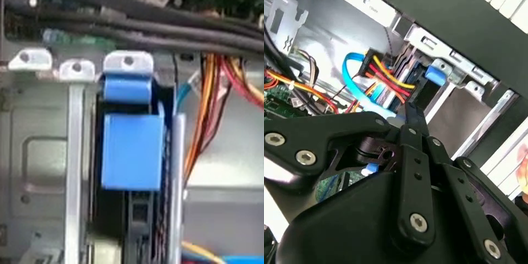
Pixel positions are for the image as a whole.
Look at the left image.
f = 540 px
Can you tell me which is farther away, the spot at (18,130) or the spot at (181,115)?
Probably the spot at (18,130).
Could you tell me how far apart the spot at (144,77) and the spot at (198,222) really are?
Roughly 18 cm.
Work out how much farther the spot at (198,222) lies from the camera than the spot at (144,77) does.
Depth difference is 16 cm.
